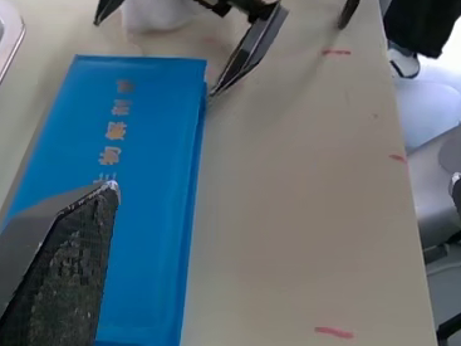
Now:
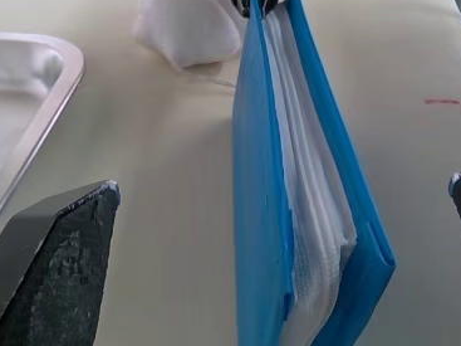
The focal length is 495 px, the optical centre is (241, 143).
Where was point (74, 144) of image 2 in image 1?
[19, 99]
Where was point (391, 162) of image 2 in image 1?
[284, 109]
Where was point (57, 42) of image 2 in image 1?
out of view
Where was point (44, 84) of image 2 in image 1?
out of view
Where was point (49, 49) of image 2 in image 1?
out of view
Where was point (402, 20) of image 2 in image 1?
out of view
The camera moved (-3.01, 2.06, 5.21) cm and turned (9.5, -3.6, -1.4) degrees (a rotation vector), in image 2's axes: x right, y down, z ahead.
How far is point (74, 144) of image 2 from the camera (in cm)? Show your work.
In image 1: (19, 99)
Lens distortion: small
With the camera's turn undone = (19, 99) rotated by (-9.5, 3.6, 1.4) degrees = (56, 176)
Parallax in y = 176 - 144 = 32 px
Pixels from centre = 176 - 143 = 33 px
Depth = (focal length · move down - pixels from centre · move ahead) / parallax = (495 · 2.06 - 33 · 5.21) / 32 = (1019.7 - 171.93) / 32 = 847.77 / 32 = 26.5 cm
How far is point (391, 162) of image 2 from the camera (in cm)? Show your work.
In image 1: (284, 109)
Lens distortion: small
With the camera's turn undone = (284, 109) rotated by (-9.5, 3.6, 1.4) degrees = (316, 193)
Parallax in x = 316 - 391 = -75 px
Pixels from centre = 316 - 241 = 75 px
Depth = (focal length · move right - pixels from centre · move ahead) / parallax = (495 · (-3.01) - 75 · 5.21) / (-75) = (-1489.95 - 390.75) / (-75) = -1880.7 / (-75) = 25.1 cm
